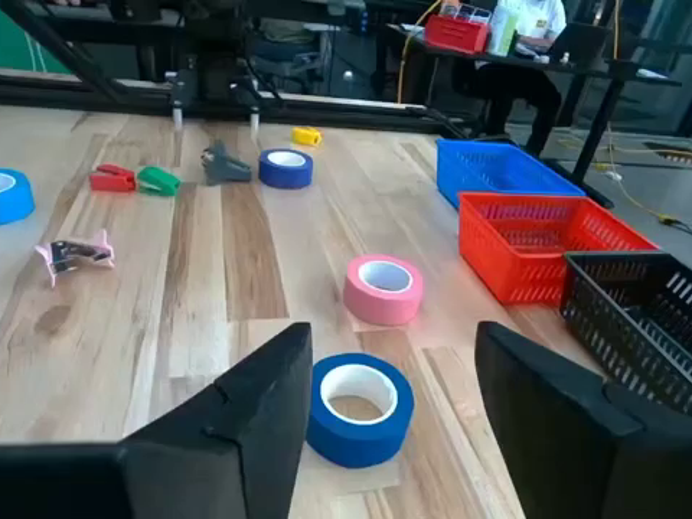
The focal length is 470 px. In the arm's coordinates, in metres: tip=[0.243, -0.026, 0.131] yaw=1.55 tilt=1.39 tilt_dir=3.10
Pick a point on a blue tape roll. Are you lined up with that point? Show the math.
Blue tape roll: at (355, 441)
Going straight down, the gripper lands: below the image
Offset right in the image ≈ 0.005 m
Offset up in the image ≈ 0.072 m
Image right, in the arm's axes = (cos(yaw), sin(yaw)) = (cos(1.55), sin(1.55)) = (0.021, 1.000)
Image up, in the arm's axes = (-sin(yaw), cos(yaw)) = (-1.000, 0.021)
Move = offset right * image right + offset up * image up = 0.005 * (0.021, 1.000) + 0.072 * (-1.000, 0.021) = (-0.072, 0.007) m
Target = tip + move = (0.243, -0.026) + (-0.072, 0.007) = (0.171, -0.019) m
Distance to move = sqrt((-0.072)^2 + 0.007^2) = 0.072 m
Lined up (within 0.02 m)? 0.072 >= 0.02, so no
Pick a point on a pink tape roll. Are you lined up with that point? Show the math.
Pink tape roll: at (384, 283)
Going straight down, the gripper lands: below the image
Offset right in the image ≈ 0.027 m
Offset up in the image ≈ 0.223 m
Image right, in the arm's axes = (cos(yaw), sin(yaw)) = (cos(1.55), sin(1.55)) = (0.021, 1.000)
Image up, in the arm's axes = (-sin(yaw), cos(yaw)) = (-1.000, 0.021)
Move = offset right * image right + offset up * image up = 0.027 * (0.021, 1.000) + 0.223 * (-1.000, 0.021) = (-0.222, 0.032) m
Target = tip + move = (0.243, -0.026) + (-0.222, 0.032) = (0.021, 0.006) m
Distance to move = sqrt((-0.222)^2 + 0.032^2) = 0.224 m
Lined up (within 0.02 m)? 0.224 >= 0.02, so no
